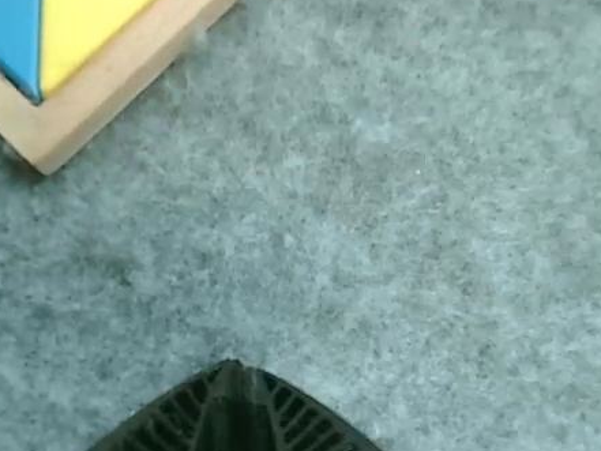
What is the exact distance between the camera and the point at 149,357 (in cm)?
13.2

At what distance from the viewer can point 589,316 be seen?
142 mm

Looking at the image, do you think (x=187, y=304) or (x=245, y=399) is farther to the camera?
(x=187, y=304)

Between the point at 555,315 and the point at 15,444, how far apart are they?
0.12m

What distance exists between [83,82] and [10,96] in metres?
0.02

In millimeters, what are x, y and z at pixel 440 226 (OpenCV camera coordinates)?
(32, 0, 144)

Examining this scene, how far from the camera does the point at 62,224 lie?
0.449ft

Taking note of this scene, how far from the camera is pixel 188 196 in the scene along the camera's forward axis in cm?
14.0

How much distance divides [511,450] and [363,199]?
0.07m

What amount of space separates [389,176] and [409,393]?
5.0cm

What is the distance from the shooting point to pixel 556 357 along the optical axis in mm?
139

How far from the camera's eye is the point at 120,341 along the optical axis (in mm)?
132

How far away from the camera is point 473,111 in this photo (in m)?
0.15

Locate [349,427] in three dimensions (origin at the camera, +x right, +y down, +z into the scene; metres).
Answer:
(0.008, 0.034, 0.102)

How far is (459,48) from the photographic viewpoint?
0.15 metres

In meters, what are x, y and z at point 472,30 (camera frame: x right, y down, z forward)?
(0.042, -0.047, 0.154)

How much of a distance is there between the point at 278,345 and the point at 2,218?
0.222 ft

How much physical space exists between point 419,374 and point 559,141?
6.5cm

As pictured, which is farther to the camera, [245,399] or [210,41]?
[210,41]

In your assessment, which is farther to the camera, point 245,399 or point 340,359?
point 340,359

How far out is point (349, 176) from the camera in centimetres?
14.4
